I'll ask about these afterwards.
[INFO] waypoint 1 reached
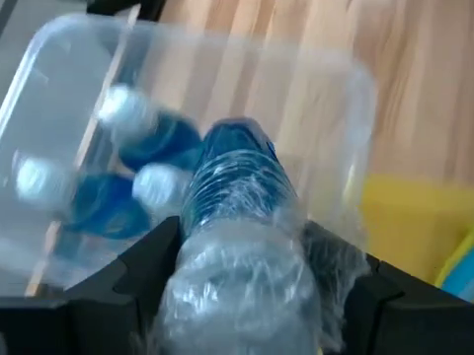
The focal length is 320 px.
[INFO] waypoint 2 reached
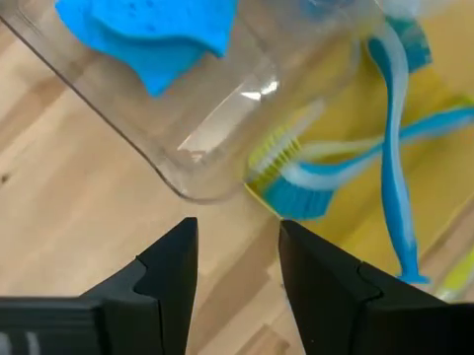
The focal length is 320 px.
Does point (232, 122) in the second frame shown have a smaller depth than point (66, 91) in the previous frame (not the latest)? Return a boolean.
False

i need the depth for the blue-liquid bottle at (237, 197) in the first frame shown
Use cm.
Around 8.6 cm.

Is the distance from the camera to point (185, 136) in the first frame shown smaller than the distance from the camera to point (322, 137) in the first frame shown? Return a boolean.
True

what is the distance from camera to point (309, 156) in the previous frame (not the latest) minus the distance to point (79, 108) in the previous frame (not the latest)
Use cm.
Around 6.0 cm.

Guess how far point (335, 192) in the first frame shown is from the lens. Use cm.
Around 19.7 cm.

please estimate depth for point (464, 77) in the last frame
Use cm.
Around 35.3 cm.

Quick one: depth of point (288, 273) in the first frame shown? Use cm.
Around 6.7 cm.

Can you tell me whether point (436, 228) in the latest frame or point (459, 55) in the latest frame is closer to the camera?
Point (459, 55) in the latest frame.

